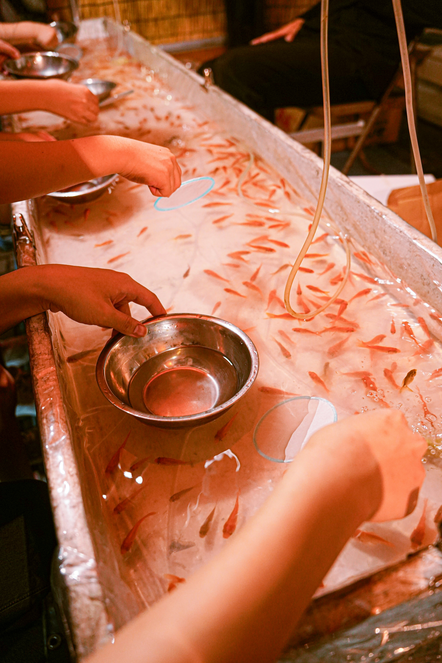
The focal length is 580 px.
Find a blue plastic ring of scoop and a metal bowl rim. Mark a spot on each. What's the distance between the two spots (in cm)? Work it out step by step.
Blue plastic ring of scoop: at (279, 406), depth: about 58.0 cm
Metal bowl rim: at (185, 416), depth: about 51.6 cm
Offset across the image: about 9.0 cm
Depth offset = 58.0 - 51.6 = 6.4 cm
Total distance = sqrt(offset across the image^2 + depth offset^2) = sqrt(9.0^2 + 6.4^2) = 11.0 cm
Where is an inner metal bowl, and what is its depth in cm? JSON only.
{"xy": [177, 370], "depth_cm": 62.5}
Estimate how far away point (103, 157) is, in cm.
69.9
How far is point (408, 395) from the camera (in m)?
0.58
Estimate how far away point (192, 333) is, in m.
0.64
